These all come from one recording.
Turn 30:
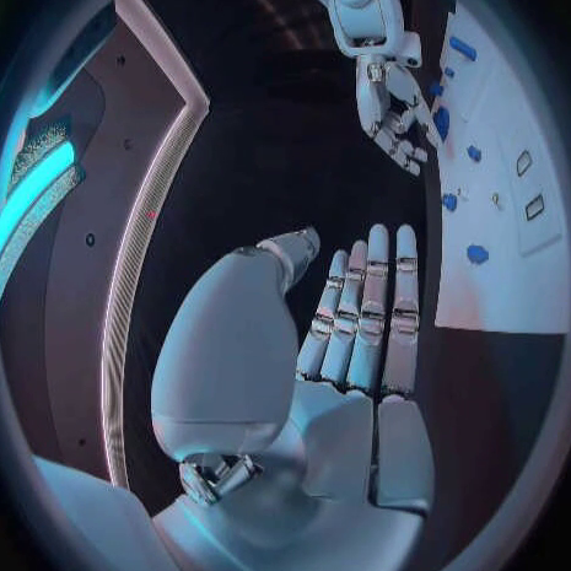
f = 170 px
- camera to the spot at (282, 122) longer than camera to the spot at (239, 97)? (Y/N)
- N
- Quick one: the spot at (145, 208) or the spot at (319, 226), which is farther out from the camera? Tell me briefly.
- I'd go with the spot at (145, 208).
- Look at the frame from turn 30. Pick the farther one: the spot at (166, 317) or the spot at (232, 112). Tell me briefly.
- Looks like the spot at (232, 112).
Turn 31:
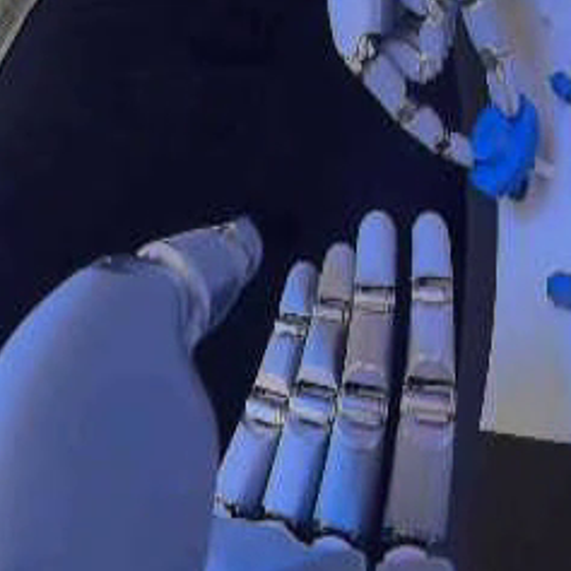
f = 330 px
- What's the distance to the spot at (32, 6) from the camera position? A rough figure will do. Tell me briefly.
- 1226 mm from the camera.
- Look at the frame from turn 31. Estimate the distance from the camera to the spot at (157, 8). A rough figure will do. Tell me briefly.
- That's 1120 mm.
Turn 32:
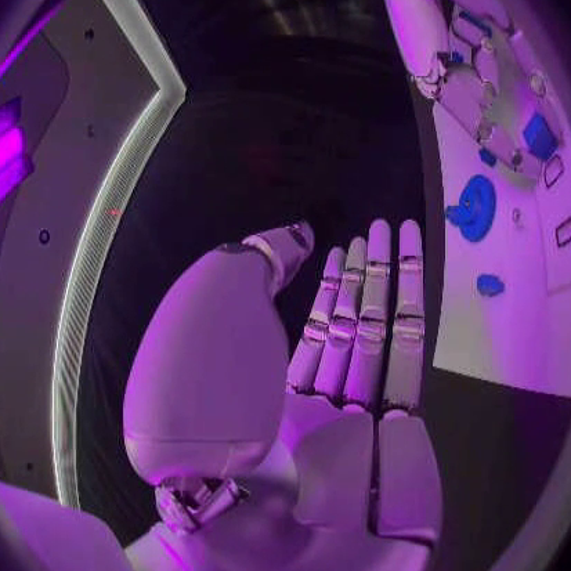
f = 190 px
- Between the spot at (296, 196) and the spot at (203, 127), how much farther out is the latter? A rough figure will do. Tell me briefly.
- By about 275 mm.
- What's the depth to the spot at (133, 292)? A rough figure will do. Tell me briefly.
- I'd estimate 847 mm.
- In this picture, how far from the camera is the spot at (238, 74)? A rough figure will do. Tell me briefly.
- The spot at (238, 74) sits about 1253 mm away.
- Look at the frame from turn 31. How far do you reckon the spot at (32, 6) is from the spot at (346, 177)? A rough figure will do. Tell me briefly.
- 1848 mm
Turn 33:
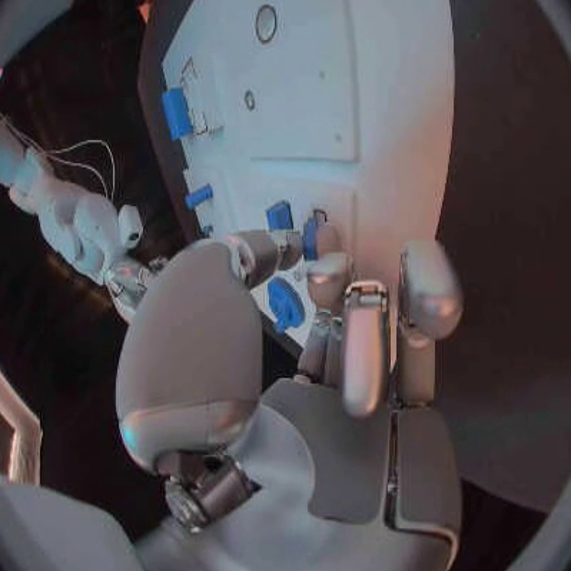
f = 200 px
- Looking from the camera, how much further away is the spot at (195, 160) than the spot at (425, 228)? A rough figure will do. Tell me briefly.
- The spot at (195, 160) is 183 mm farther back.
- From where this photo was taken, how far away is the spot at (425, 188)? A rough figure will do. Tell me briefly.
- 86 mm from the camera.
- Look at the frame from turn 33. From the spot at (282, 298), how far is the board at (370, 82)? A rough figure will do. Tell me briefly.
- ~208 mm
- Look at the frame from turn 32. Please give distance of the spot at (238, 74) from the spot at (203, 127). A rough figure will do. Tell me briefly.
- ~622 mm
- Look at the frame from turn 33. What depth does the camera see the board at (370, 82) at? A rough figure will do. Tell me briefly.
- 75 mm, roughly.
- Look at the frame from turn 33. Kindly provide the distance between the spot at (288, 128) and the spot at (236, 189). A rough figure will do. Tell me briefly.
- I'd say 116 mm.
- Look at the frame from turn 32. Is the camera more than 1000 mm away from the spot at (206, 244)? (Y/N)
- N
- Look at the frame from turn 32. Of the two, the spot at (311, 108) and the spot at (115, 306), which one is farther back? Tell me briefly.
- It would be the spot at (311, 108).
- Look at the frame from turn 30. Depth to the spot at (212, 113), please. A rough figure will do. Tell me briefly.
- 1347 mm, roughly.
